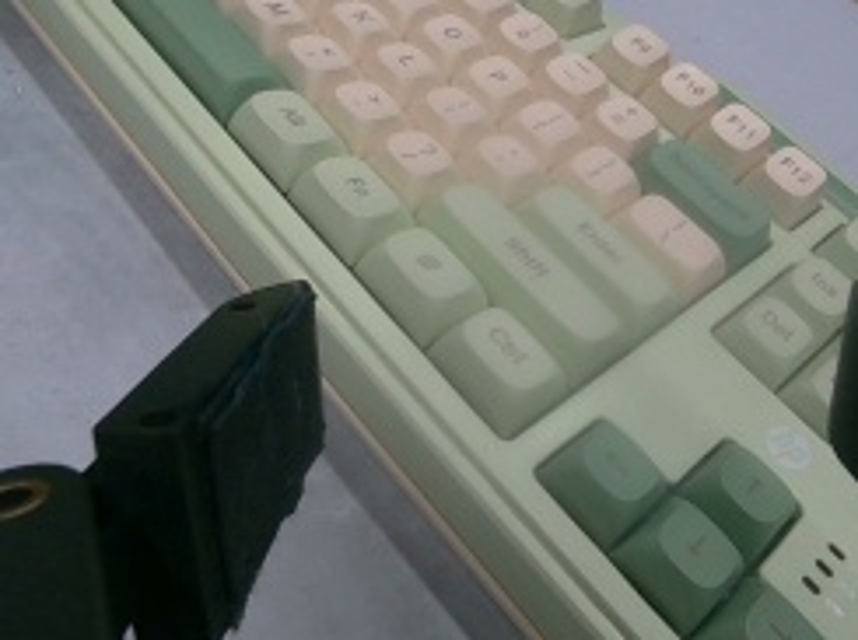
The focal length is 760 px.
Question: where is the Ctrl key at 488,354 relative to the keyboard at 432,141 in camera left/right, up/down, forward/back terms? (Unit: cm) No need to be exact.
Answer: right: 1, down: 5, back: 3

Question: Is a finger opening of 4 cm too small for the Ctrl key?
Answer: No.

